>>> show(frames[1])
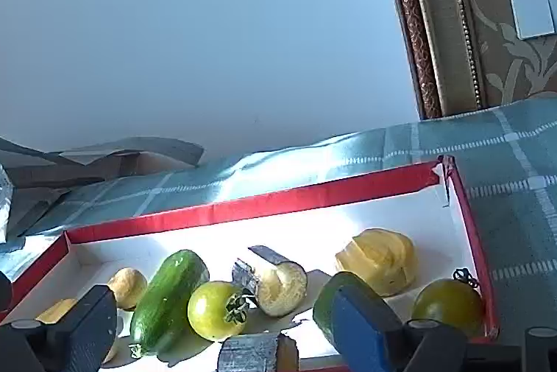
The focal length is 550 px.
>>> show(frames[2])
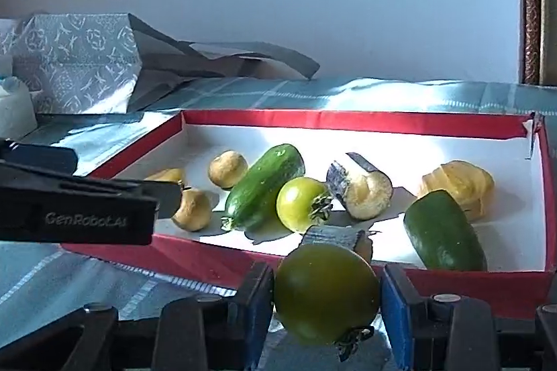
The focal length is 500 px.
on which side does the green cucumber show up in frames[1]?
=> left
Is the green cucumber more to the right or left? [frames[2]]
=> right
